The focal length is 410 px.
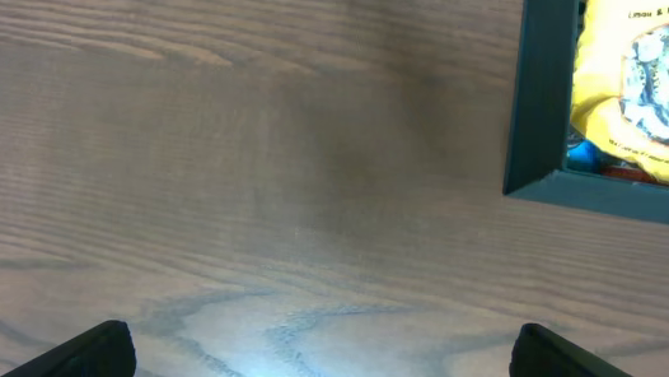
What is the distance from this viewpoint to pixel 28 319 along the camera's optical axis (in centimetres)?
30.4

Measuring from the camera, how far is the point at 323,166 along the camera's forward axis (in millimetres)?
331

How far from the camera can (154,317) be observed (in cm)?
30.5

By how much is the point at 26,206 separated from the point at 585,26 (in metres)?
0.435

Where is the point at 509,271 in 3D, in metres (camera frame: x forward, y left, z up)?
(0.314, -0.132, -0.063)

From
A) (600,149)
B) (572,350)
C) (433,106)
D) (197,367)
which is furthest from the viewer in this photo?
(433,106)

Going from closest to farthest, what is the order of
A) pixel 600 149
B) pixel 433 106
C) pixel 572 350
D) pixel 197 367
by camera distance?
pixel 572 350, pixel 600 149, pixel 197 367, pixel 433 106

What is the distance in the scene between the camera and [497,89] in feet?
1.132

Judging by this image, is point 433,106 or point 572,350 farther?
point 433,106

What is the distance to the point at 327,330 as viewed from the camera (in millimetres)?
305

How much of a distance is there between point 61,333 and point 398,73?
13.24 inches

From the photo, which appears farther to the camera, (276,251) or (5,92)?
(5,92)

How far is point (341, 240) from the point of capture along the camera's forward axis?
1.045 feet

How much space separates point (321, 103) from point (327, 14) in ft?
0.269

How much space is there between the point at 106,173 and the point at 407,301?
0.854 feet

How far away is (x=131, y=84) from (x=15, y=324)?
0.691ft

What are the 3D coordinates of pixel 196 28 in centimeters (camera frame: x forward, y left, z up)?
(35.6, 12.0, 13.9)

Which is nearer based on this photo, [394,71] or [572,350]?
[572,350]

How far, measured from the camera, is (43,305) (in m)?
0.307

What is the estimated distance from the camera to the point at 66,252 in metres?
0.315

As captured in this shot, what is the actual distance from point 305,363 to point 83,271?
0.187 meters

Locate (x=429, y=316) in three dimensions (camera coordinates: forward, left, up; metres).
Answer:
(0.307, -0.070, -0.095)

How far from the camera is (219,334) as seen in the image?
0.303 metres
